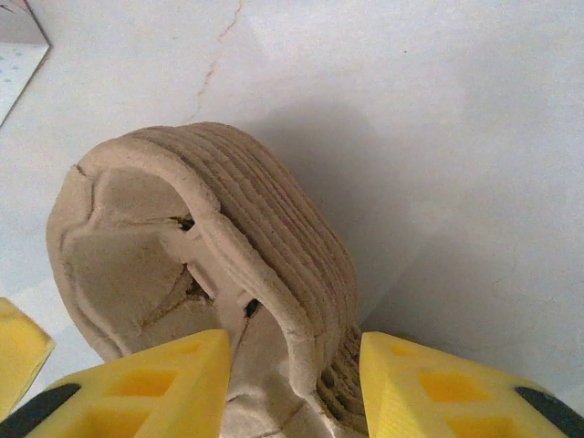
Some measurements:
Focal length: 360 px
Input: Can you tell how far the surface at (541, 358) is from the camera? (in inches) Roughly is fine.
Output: about 6 in
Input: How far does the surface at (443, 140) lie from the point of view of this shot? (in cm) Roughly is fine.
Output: about 13 cm
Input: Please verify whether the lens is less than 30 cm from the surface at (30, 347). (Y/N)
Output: Y
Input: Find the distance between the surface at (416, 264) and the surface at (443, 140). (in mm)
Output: about 54 mm
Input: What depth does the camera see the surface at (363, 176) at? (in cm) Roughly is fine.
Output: about 15 cm
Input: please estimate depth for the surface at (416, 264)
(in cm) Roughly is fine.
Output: about 16 cm
